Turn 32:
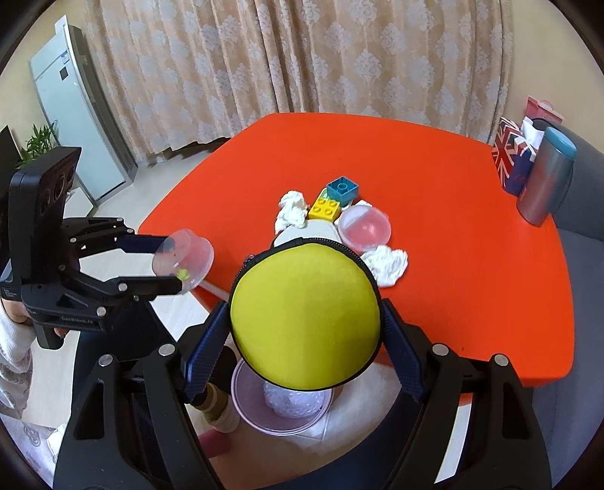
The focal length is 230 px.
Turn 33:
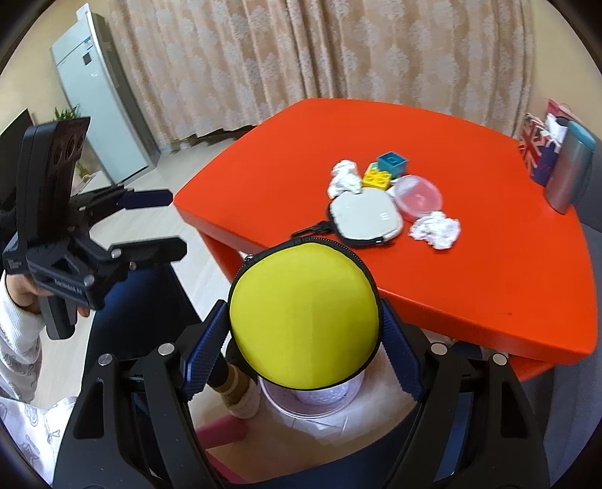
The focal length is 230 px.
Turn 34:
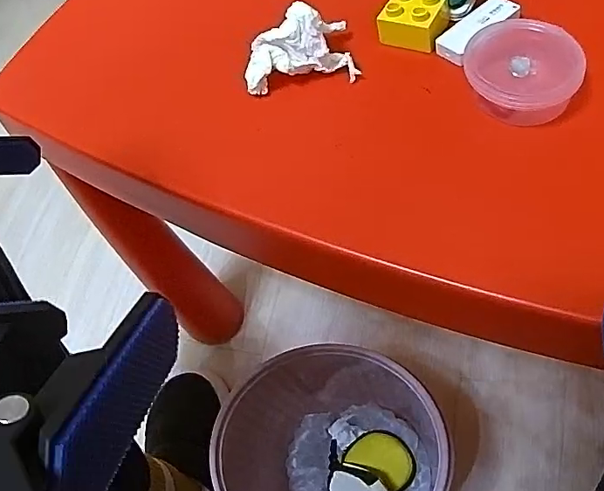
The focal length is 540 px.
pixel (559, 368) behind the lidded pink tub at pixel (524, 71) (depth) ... 39 centimeters
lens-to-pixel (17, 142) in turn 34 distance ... 22 centimeters
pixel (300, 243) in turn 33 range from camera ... 11 centimeters
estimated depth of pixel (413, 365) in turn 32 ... 7 centimeters
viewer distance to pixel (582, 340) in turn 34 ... 19 centimeters
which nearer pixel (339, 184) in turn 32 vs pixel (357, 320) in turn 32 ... pixel (357, 320) in turn 32
